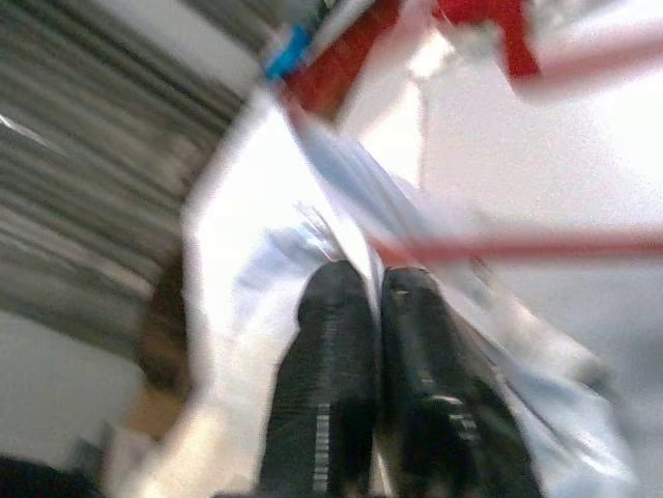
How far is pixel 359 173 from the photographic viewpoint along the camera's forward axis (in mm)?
127

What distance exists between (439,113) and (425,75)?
10.4 centimetres

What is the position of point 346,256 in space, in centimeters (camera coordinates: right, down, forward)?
(0.3, 0.2, 9.6)

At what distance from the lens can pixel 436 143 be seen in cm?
49.0

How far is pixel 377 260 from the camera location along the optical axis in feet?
0.29

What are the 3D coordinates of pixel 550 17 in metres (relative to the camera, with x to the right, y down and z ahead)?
(0.208, -0.223, 0.400)

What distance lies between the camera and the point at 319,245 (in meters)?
0.11

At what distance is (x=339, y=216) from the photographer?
0.354 feet

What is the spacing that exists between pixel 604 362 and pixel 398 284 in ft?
0.67

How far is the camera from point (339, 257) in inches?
3.98

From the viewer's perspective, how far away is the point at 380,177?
0.434 feet

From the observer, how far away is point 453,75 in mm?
533

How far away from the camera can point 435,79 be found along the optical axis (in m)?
0.57

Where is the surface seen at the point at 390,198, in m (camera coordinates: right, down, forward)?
(0.017, -0.016, 0.132)
